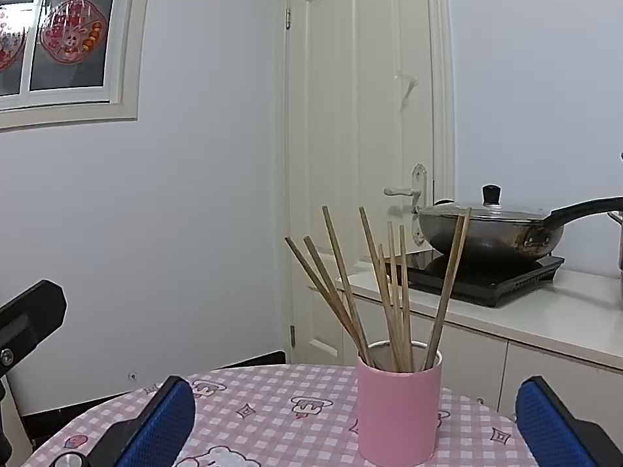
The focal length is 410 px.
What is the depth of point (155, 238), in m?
1.558
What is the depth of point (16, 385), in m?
1.183
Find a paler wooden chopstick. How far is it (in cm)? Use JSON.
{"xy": [462, 222], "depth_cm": 37.9}
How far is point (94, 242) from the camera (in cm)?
138.9
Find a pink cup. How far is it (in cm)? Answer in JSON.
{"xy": [397, 408], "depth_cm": 34.7}
